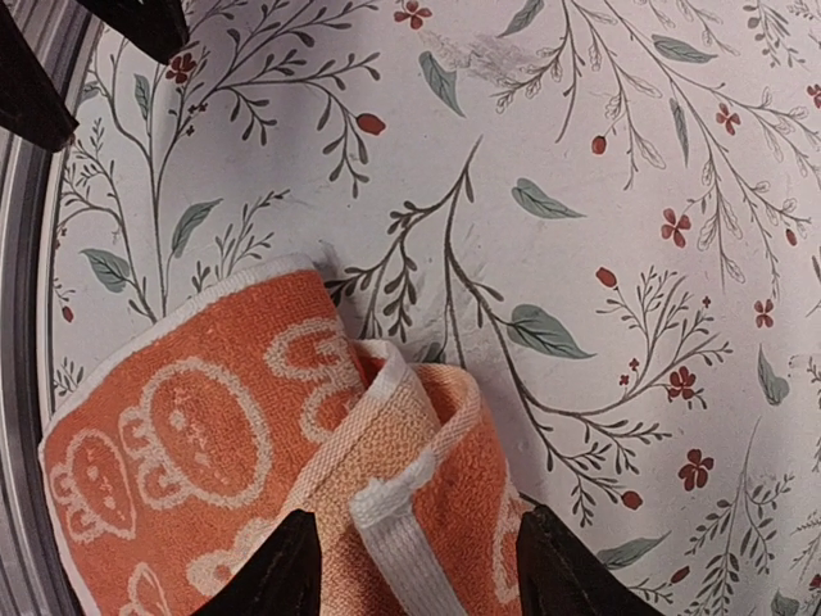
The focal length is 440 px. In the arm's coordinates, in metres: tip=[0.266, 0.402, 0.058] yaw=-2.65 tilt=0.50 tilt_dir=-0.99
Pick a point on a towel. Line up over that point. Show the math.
Towel: at (240, 416)
Spot straight below the gripper: (418, 529)
Offset right in the picture ≈ -0.053 m
Offset up in the picture ≈ 0.022 m
Picture right, in the arm's axes = (cos(yaw), sin(yaw)) = (cos(-2.65), sin(-2.65)) = (-0.882, -0.472)
Picture up, in the arm's axes = (-sin(yaw), cos(yaw)) = (0.472, -0.882)
Move = offset right · picture right + offset up · picture up = -0.053 · (-0.882, -0.472) + 0.022 · (0.472, -0.882) = (0.057, 0.006) m
Target = tip + move = (0.266, 0.402) + (0.057, 0.006) = (0.323, 0.408) m
Length of the move = √(0.057² + 0.006²) = 0.057 m
Lined up before the move (within 0.02 m)? 0.057 ≥ 0.02, so no
